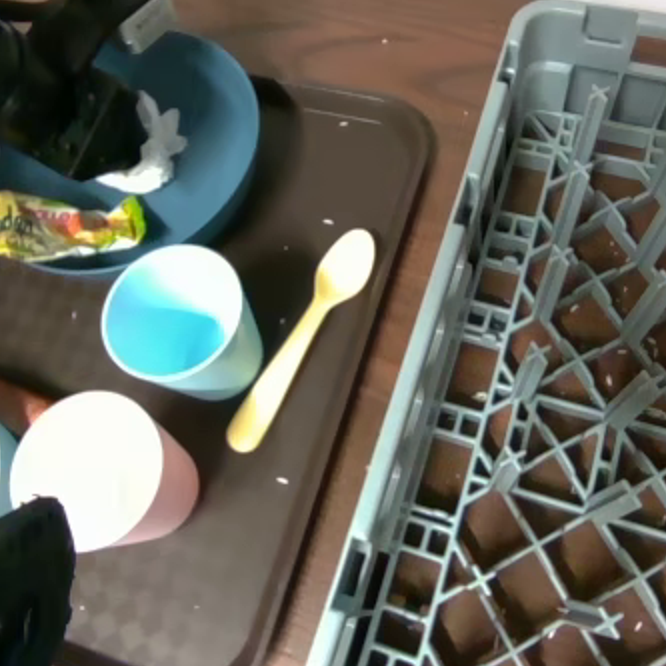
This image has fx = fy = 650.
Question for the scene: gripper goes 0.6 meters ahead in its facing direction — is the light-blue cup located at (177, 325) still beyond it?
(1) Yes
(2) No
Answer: 2
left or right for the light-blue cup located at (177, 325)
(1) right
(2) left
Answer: 2
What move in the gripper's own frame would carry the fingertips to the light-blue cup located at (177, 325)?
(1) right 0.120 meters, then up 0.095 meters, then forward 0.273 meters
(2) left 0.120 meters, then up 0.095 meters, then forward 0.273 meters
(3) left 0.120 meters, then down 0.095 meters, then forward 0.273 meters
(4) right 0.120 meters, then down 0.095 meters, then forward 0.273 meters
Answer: 3
